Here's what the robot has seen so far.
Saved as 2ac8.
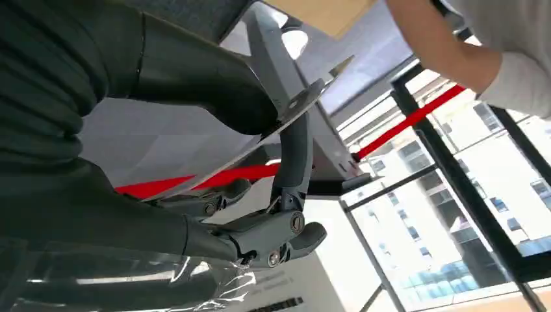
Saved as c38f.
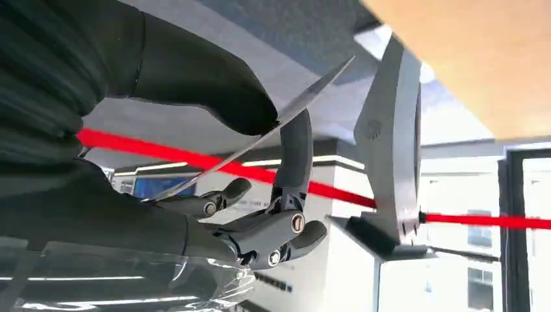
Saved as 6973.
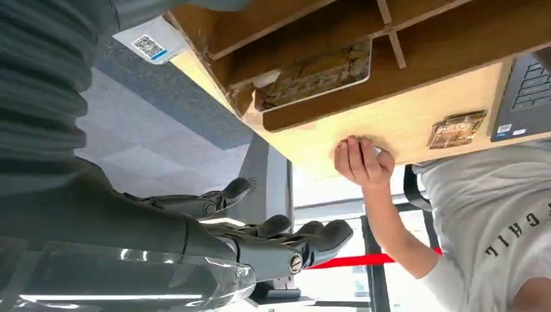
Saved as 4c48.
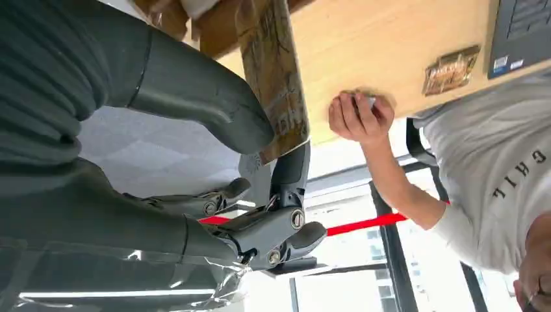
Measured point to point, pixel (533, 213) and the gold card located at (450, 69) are 1.2 feet apart.
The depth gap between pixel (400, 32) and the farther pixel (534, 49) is 0.2 feet.
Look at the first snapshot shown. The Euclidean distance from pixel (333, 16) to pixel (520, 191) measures 10.9 feet.
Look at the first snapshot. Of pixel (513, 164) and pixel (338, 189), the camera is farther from pixel (513, 164).
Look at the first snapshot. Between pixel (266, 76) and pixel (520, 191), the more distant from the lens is pixel (520, 191).
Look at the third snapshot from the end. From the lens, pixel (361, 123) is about 4.3 feet away.
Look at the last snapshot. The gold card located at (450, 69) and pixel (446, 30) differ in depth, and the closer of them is pixel (446, 30).
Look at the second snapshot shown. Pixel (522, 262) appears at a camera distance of 8.7 feet.
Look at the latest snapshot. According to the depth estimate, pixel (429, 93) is 1.7 feet from the camera.
